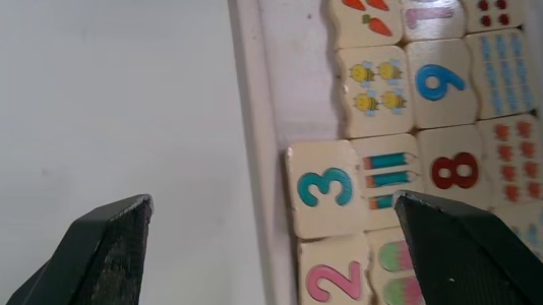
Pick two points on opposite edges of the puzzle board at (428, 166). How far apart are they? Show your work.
True size ≈ 12.2 cm
Edge pixels: (256, 183), (542, 156)
Apparent size = sqrt((542 - 256)^2 + (183 - 156)^2) = 287 px
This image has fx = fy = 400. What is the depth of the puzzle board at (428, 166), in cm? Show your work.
Depth = focal length * true size / apparent size = 400 * 12.2 / 287 = 17.0 cm
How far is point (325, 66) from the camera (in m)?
0.162
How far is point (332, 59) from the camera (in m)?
0.162
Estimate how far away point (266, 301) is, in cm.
15.5
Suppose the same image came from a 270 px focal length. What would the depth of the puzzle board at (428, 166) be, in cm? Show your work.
Depth = focal length * true size / apparent size = 270 * 12.2 / 287 = 11.5 cm
